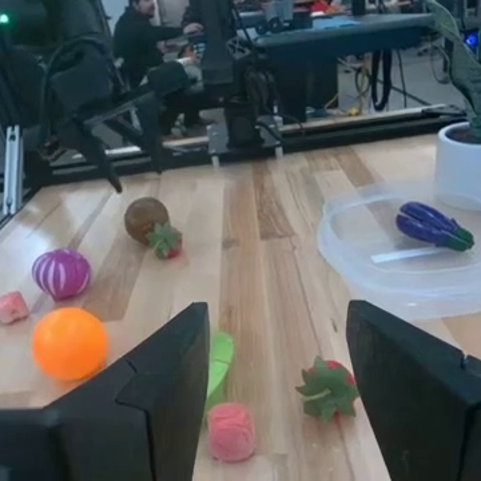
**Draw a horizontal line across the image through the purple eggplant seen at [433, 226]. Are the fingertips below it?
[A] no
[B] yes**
[B] yes

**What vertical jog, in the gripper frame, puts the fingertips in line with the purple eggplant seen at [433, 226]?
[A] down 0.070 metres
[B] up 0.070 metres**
[A] down 0.070 metres

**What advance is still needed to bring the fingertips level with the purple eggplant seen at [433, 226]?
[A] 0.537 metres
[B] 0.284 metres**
[B] 0.284 metres

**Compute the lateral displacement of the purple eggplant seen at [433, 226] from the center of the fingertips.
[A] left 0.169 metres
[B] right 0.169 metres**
[B] right 0.169 metres

